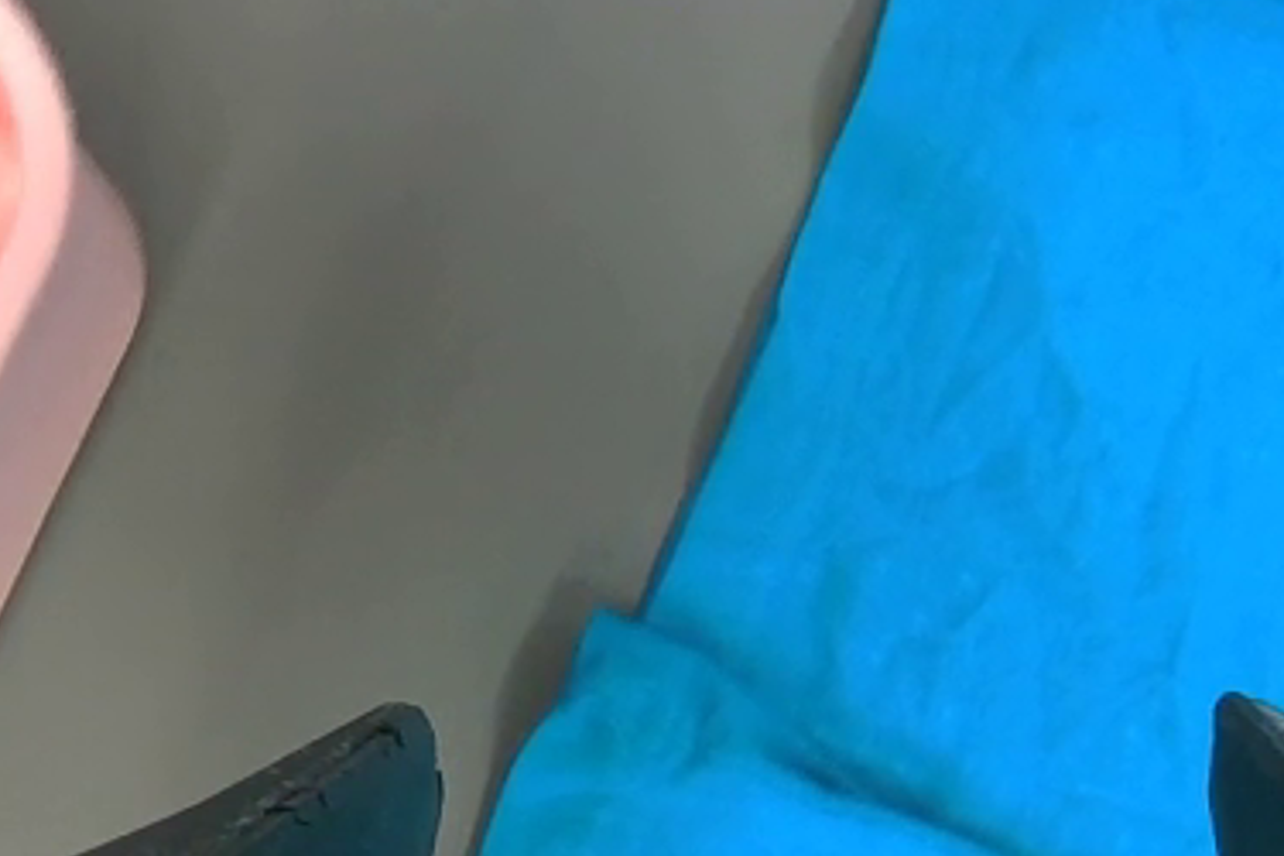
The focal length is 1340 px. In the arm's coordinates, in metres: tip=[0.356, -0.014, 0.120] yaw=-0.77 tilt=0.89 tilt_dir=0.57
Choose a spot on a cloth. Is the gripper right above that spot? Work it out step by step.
Cloth: pixel (1237, 337)
Going straight down, the gripper lands at: (677, 662)
Offset right in the image: about 0.116 m
Offset up in the image: about 0.064 m
Image right, in the arm's axes = (cos(yaw), sin(yaw)) = (cos(-0.77), sin(-0.77)) = (0.718, -0.696)
Image up, in the arm's axes = (-sin(yaw), cos(yaw)) = (0.696, 0.718)
Move = offset right * image right + offset up * image up = 0.116 * (0.718, -0.696) + 0.064 * (0.696, 0.718) = (0.128, -0.035) m
Goal = tip + move = (0.356, -0.014) + (0.128, -0.035) = (0.484, -0.049) m
Distance to move = sqrt(0.128^2 + (-0.035)^2) = 0.133 m
Lined up (within 0.02 m)? 0.133 >= 0.02, so no
